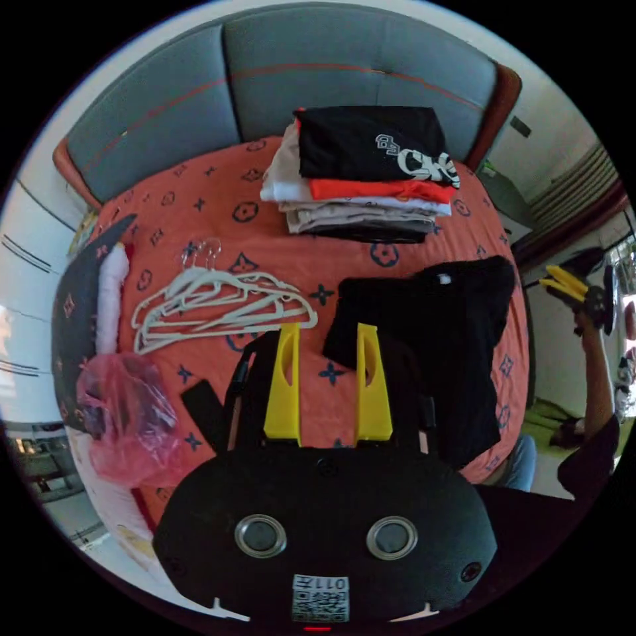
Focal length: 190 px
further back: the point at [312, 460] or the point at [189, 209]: The point at [189, 209]
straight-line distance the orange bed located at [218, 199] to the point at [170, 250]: 7.4 in
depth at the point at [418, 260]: 15.2 in
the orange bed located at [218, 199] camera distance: 15.7 in
